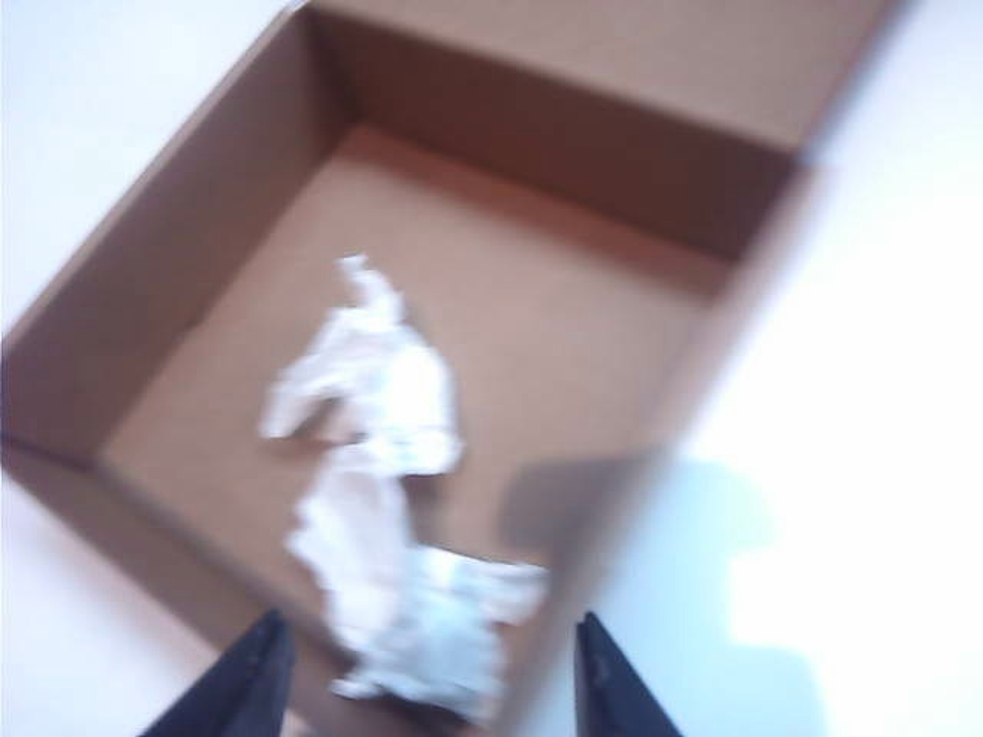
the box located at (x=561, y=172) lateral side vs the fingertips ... right
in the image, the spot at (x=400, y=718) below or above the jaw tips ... below
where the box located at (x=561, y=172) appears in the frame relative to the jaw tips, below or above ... above
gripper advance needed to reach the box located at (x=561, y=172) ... 0.191 meters
